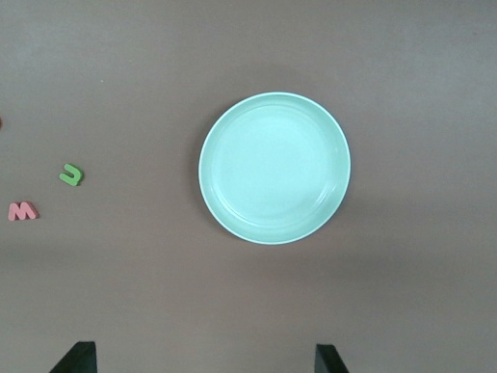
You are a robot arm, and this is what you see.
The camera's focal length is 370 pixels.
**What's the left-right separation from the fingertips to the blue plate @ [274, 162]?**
Centering the tool tip on the blue plate calls for a sideways translation of 6.9cm right.

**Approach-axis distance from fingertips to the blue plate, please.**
To be level with the blue plate, the gripper must still advance 34.8cm.

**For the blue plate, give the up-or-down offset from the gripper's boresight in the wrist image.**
In the wrist camera image, the vertical offset of the blue plate from the gripper's pointing line is 9.4cm up.

